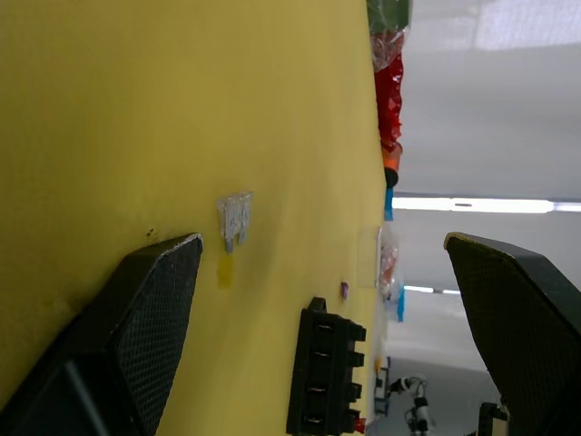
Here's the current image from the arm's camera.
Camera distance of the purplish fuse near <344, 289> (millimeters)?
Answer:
About 323 mm.
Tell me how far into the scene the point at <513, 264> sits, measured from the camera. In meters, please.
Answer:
Roughly 0.070 m.
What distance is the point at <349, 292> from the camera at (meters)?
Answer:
The depth is 0.361 m.
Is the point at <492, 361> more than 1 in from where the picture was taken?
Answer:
yes
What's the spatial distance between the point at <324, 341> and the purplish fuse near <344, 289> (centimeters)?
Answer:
Just about 12.6 cm.
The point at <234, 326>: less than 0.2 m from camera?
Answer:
yes
